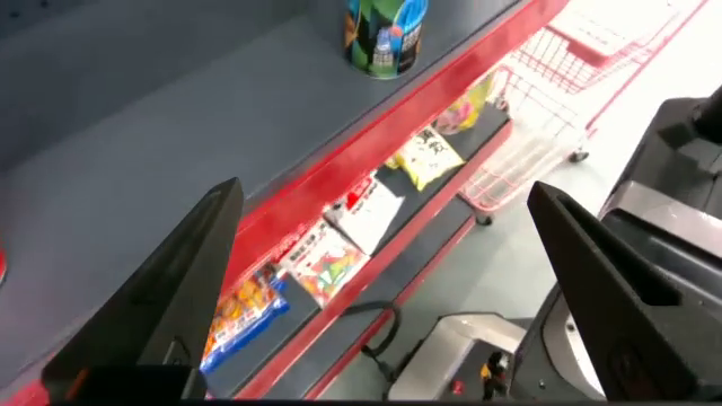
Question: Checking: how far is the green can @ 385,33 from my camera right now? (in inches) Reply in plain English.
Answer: Somewhere near 11.8 inches.

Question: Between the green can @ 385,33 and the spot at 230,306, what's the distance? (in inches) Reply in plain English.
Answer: That's roughly 18.7 inches.

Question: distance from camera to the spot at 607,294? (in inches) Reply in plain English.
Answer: I'd estimate 3.4 inches.

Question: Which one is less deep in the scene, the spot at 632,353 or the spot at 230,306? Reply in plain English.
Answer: Pretty sure it's the spot at 632,353.

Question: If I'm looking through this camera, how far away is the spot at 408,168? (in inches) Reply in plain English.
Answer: It's 30.2 inches away.

